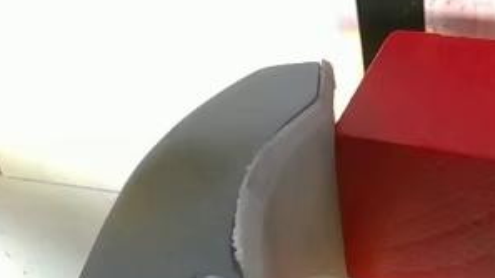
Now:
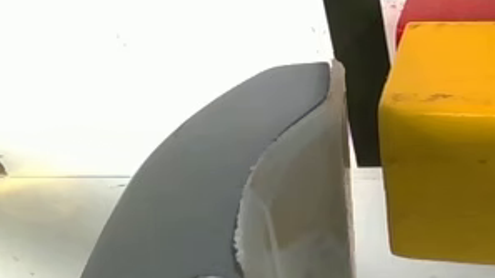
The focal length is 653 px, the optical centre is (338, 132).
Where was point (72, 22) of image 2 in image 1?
[76, 29]
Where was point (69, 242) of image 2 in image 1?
[62, 244]
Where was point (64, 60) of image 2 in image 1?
[66, 68]
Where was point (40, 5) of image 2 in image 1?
[43, 7]
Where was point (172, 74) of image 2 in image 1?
[183, 97]
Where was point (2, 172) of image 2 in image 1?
out of view
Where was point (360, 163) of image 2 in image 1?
hidden
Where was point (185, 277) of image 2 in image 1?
on the gripper
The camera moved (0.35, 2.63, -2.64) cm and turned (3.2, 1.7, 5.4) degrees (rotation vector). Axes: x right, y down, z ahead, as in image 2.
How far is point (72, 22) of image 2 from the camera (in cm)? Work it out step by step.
Match in image 1: (76, 29)
Lens distortion: small
Without the rotation = (76, 29) rotated by (-3.2, -1.7, -5.4) degrees = (48, 91)
Parallax in y = 91 - 22 = 69 px
Pixels from centre = 91 - 132 = -41 px
Depth = (focal length · move down - pixels from centre · move ahead) / parallax = (653 · 2.63 - (-41) · (-2.64)) / 69 = (1717.39 - 108.24) / 69 = 1609.15 / 69 = 23.3 cm
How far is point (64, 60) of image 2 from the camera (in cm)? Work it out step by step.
Match in image 1: (66, 68)
Lens distortion: small
Without the rotation = (66, 68) rotated by (-3.2, -1.7, -5.4) degrees = (41, 131)
Parallax in y = 131 - 60 = 71 px
Pixels from centre = 131 - 132 = -1 px
Depth = (focal length · move down - pixels from centre · move ahead) / parallax = (653 · 2.63 - (-1) · (-2.64)) / 71 = (1717.39 - 2.64) / 71 = 1714.75 / 71 = 24.2 cm
